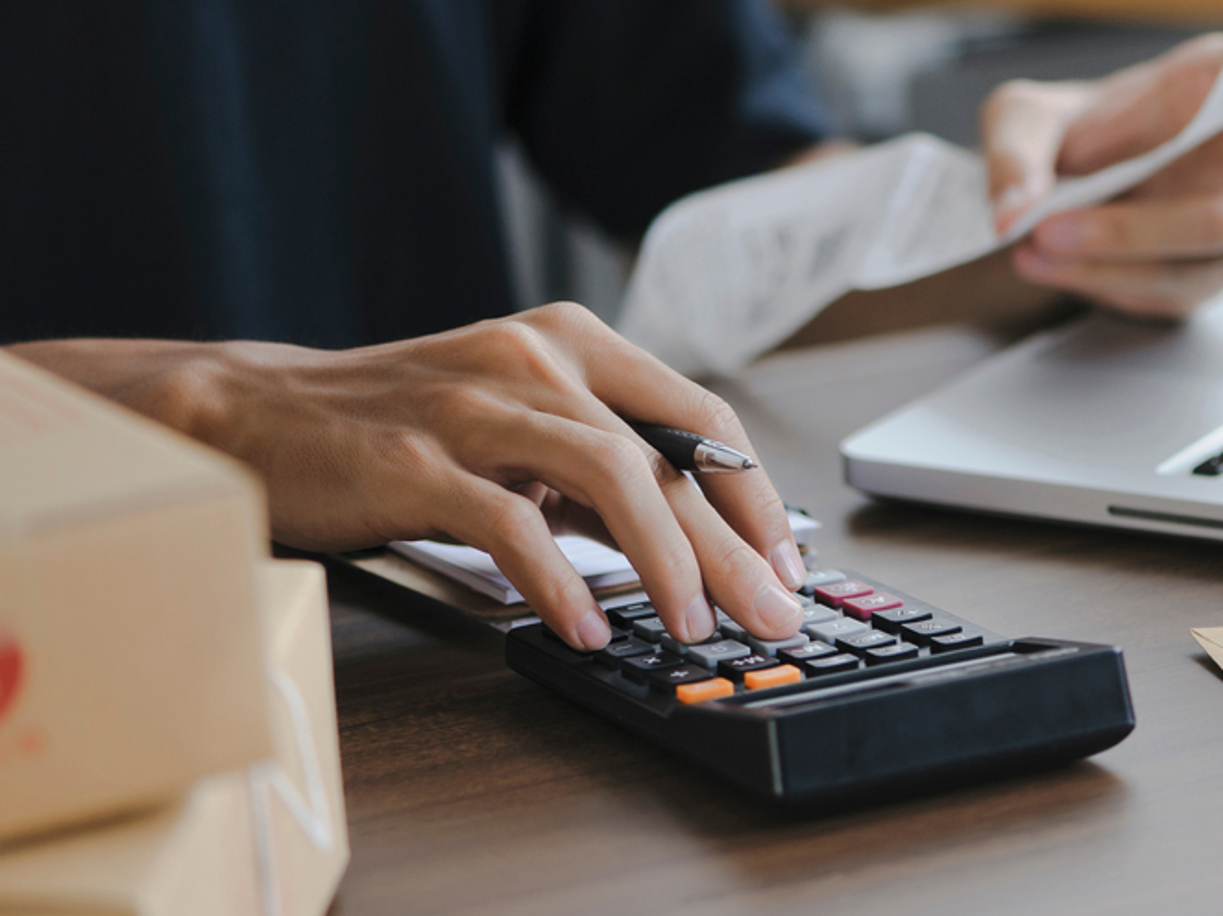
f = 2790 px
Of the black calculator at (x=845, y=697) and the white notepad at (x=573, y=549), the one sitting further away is the white notepad.
